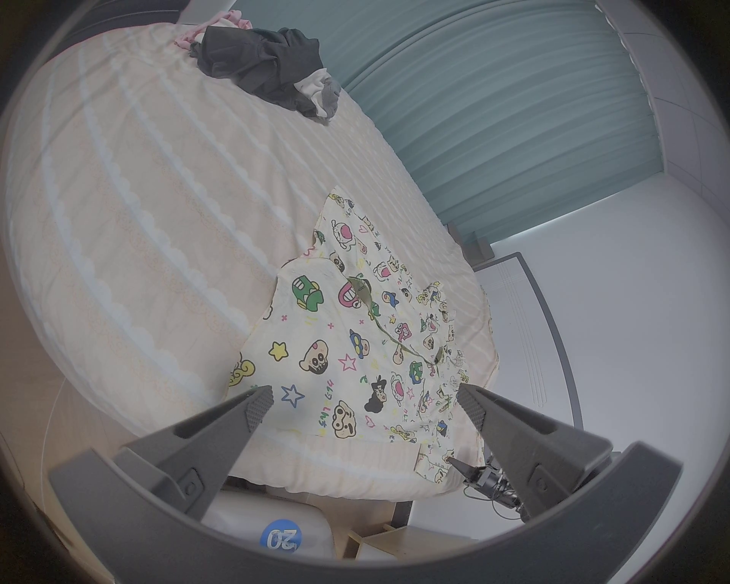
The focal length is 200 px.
how much further back is the point at <432, 133> compared to the point at <437, 286>
In cm, please. Answer in JSON.
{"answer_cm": 53.5}
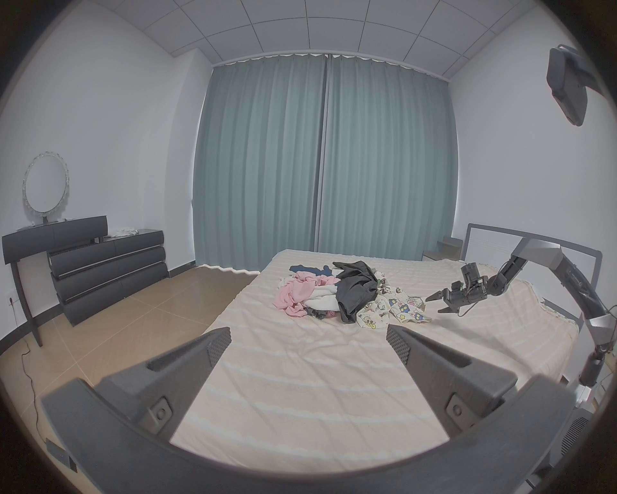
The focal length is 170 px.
how much further back is the point at <367, 130> compared to the point at <449, 270>
In cm, please. Answer in JSON.
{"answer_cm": 42.9}
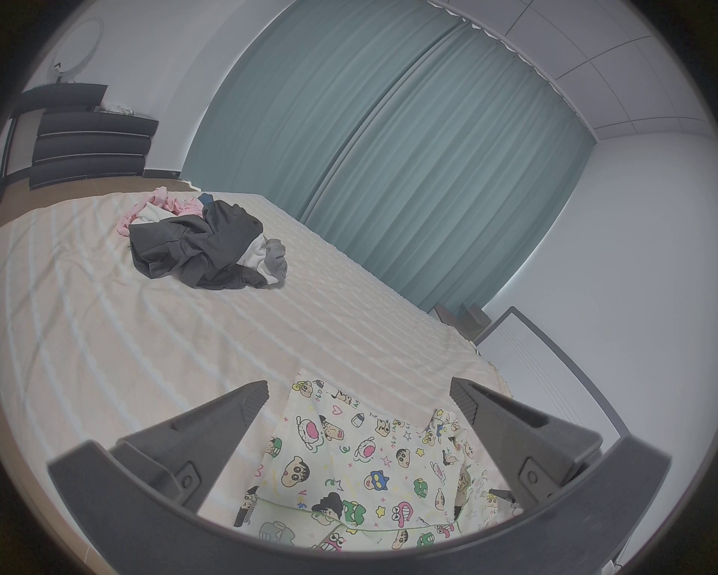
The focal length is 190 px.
how much further back is the point at <276, 278> compared to the point at <374, 448>
In cm, please. Answer in JSON.
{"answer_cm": 21.2}
